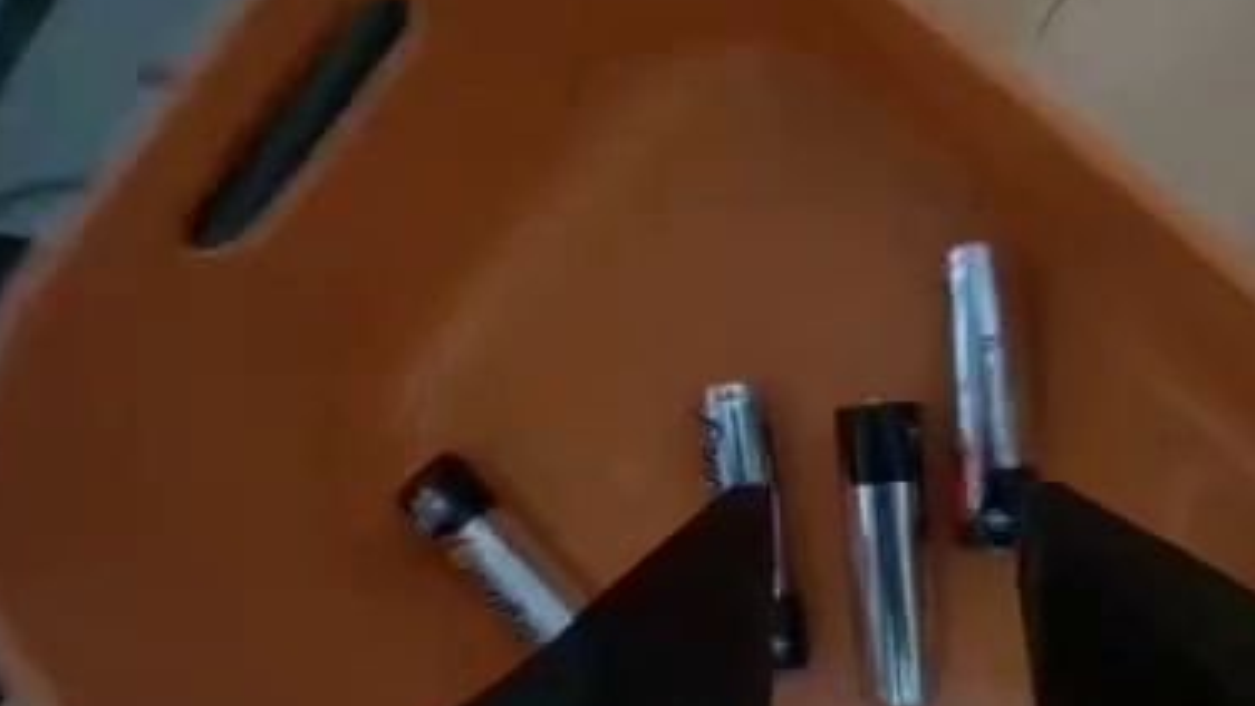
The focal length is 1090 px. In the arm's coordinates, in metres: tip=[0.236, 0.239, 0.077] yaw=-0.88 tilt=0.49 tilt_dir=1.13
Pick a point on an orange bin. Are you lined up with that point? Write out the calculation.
Orange bin: at (212, 456)
Going straight down, the gripper lands at: (946, 498)
Error right in the picture ≈ -0.108 m
Error up in the picture ≈ 0.008 m
Picture right, in the arm's axes = (cos(yaw), sin(yaw)) = (cos(-0.88), sin(-0.88)) = (0.637, -0.771)
Picture up, in the arm's axes = (-sin(yaw), cos(yaw)) = (0.771, 0.637)
Move = error right × picture right + error up × picture up = -0.108 × (0.637, -0.771) + 0.008 × (0.771, 0.637) = (-0.063, 0.088) m
Target = tip + move = (0.236, 0.239) + (-0.063, 0.088) = (0.173, 0.327) m
Distance to move = √((-0.063)² + 0.088²) = 0.108 m
Lined up (within 0.02 m)? 0.108 ≥ 0.02, so no
